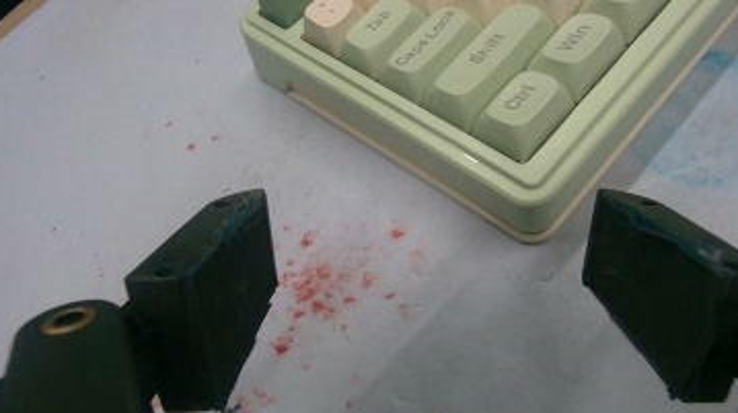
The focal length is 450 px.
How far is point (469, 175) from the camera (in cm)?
12.1
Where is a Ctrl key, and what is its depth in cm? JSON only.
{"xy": [527, 111], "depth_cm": 11.3}
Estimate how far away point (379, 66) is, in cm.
13.9
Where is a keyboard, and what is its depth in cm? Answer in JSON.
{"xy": [502, 93], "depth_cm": 11.8}
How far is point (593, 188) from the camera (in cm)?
12.9
